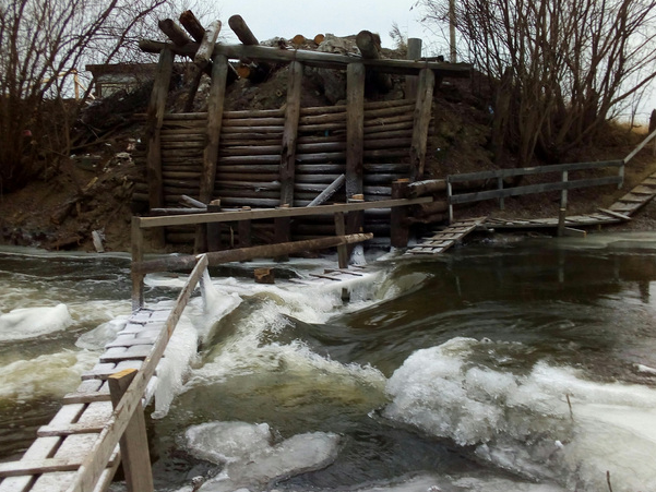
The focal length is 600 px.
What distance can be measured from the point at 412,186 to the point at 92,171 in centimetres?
929

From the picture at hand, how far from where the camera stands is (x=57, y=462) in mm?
2660

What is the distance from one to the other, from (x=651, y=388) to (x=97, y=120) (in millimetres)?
17017

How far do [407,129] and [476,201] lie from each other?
2573 mm

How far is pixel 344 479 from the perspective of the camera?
3.77 meters

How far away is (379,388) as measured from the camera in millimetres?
5132

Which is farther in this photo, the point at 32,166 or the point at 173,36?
the point at 32,166

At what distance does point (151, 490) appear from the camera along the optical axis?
9.20 feet

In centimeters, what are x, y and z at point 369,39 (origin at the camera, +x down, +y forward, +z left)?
(-396, 1142, -79)

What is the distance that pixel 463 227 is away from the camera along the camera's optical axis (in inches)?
451

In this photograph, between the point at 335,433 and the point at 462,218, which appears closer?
the point at 335,433

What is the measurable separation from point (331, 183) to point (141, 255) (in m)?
5.79

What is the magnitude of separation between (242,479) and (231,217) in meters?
4.36

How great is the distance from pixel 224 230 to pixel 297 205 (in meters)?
1.68

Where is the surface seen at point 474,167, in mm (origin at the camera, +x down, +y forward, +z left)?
(-1798, 13684, -3336)

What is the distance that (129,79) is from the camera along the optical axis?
18581 mm

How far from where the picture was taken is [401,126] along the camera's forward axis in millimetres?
11861

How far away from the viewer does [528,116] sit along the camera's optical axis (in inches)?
556

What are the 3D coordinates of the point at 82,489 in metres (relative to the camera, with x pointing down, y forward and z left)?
(0.77, 1.90, 0.78)

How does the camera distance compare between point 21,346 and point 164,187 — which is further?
point 164,187

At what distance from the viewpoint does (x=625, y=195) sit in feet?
47.5

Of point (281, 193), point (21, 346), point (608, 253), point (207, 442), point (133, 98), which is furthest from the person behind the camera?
point (133, 98)

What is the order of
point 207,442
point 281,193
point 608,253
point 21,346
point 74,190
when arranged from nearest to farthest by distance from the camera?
point 207,442 → point 21,346 → point 608,253 → point 281,193 → point 74,190
